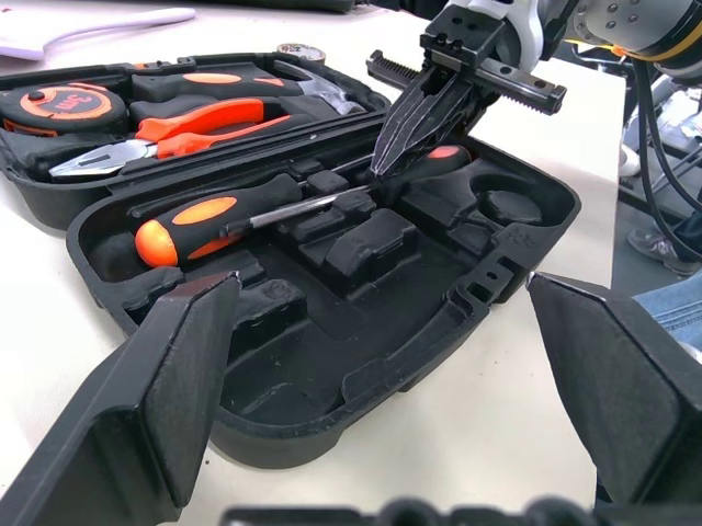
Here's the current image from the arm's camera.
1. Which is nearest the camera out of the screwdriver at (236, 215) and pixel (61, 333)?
pixel (61, 333)
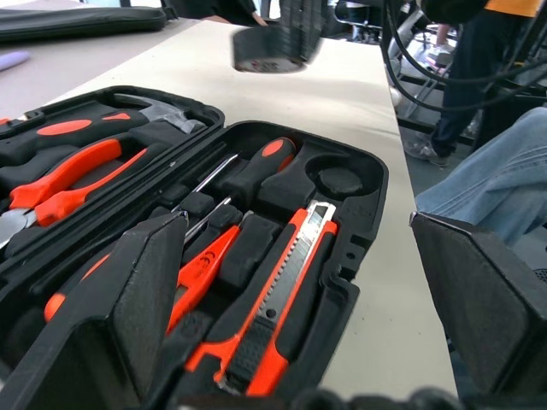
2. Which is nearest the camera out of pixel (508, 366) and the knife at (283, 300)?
pixel (508, 366)
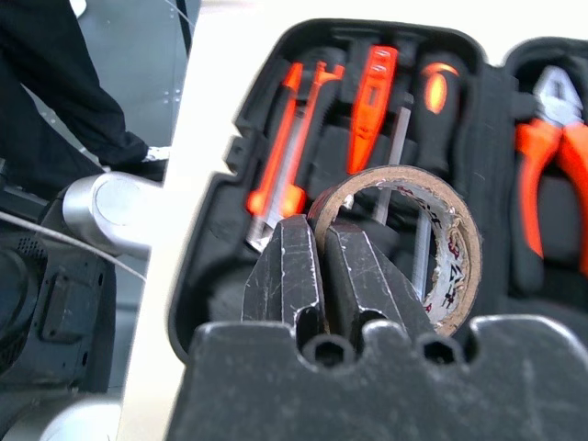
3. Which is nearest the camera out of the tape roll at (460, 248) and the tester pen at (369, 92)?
tape roll
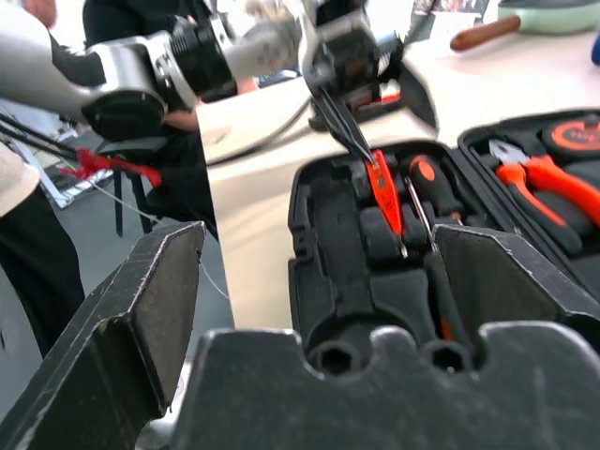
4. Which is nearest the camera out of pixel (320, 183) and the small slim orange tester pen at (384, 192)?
small slim orange tester pen at (384, 192)
